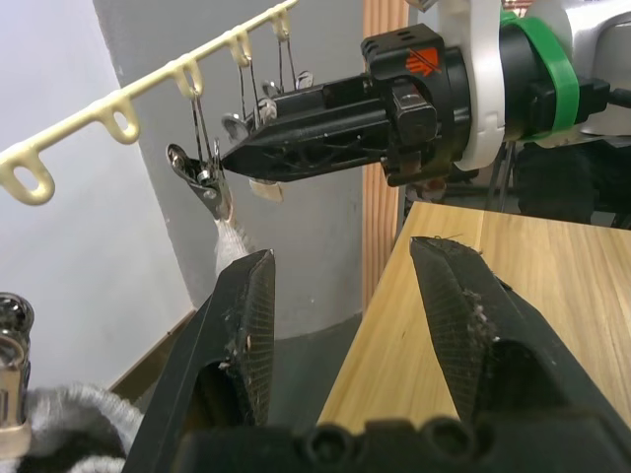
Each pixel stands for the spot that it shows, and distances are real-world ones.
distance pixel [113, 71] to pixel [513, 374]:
96.2 cm.
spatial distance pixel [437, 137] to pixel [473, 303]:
9.9 cm.
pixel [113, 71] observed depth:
82.0 cm.
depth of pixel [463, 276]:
7.8 cm.
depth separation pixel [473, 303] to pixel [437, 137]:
8.3 cm.
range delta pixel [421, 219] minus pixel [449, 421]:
46.8 cm.
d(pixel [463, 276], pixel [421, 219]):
46.1 cm.
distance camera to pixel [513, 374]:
6.6 cm.
